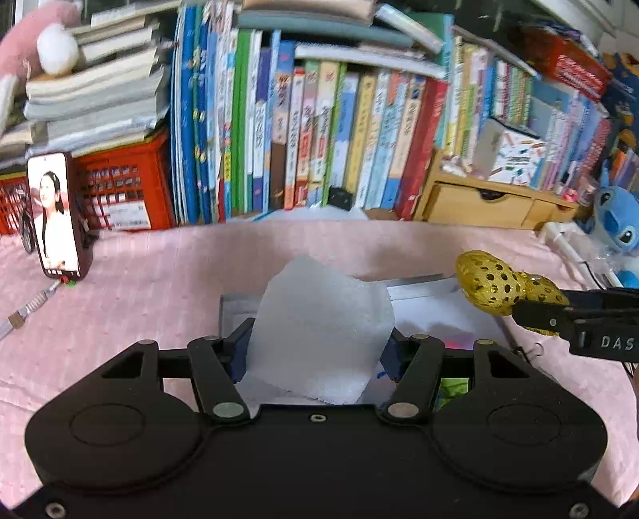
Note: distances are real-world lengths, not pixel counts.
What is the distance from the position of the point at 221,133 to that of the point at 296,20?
164 mm

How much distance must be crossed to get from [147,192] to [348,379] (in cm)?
33.2

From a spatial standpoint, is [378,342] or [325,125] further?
[325,125]

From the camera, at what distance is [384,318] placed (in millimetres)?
126

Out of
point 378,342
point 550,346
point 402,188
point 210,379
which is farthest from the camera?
point 402,188

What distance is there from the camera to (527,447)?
0.124ft

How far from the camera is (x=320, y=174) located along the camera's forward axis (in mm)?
422

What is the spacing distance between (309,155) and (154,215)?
0.228 meters

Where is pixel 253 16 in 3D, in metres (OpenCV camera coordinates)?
(-0.073, -0.264, 0.253)

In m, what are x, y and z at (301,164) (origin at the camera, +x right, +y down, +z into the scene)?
(-0.023, -0.123, 0.410)

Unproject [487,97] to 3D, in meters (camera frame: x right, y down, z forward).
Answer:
(0.281, -0.256, 0.389)

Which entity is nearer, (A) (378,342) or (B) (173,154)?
(A) (378,342)

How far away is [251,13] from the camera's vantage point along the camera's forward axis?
0.253 m

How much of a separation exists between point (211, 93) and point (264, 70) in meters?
0.069

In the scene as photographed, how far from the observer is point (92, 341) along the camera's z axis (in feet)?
0.769

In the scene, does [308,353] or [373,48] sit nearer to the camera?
[308,353]

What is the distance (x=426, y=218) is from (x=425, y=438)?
0.443 metres

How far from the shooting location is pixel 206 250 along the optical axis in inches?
13.94

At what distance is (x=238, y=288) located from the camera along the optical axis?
322 millimetres

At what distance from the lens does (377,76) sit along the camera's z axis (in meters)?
0.338

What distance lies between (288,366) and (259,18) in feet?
1.125

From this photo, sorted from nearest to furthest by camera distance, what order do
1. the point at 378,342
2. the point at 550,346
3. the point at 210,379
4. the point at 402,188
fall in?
1. the point at 210,379
2. the point at 378,342
3. the point at 550,346
4. the point at 402,188

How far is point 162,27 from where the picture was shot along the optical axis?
0.745 ft
